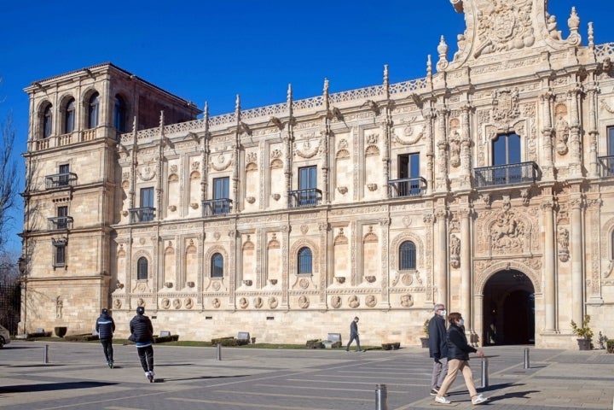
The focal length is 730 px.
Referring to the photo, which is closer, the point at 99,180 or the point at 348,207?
the point at 348,207

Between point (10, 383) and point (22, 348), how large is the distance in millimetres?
20973

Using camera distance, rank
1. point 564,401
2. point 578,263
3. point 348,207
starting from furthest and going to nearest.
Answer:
point 348,207
point 578,263
point 564,401

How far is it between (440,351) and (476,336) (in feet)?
71.8

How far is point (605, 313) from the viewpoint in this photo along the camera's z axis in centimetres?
3475

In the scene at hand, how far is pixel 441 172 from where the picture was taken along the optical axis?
39.7m

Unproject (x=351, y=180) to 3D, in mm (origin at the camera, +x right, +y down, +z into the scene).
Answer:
(2658, -1443, 43219)

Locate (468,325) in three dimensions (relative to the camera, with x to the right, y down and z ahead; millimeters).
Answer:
(8388, 6219, 37781)

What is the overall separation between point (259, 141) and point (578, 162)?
780 inches

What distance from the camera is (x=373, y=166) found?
42.7 m

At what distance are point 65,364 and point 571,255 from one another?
23.9 metres

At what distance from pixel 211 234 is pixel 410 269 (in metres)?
14.4

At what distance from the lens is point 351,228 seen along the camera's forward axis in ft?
140

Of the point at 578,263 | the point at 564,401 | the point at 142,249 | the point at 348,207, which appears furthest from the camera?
the point at 142,249

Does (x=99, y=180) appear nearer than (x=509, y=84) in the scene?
No

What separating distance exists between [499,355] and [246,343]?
16.8m

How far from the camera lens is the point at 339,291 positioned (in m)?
42.4

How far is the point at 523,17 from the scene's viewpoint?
39.0m

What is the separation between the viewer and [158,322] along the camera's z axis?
49250 mm

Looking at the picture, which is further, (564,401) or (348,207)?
(348,207)

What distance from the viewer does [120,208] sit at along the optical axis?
52.3m

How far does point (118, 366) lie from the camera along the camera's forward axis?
25.8m

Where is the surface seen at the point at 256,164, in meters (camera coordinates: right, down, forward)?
(-3.28, -2.62, 47.00)
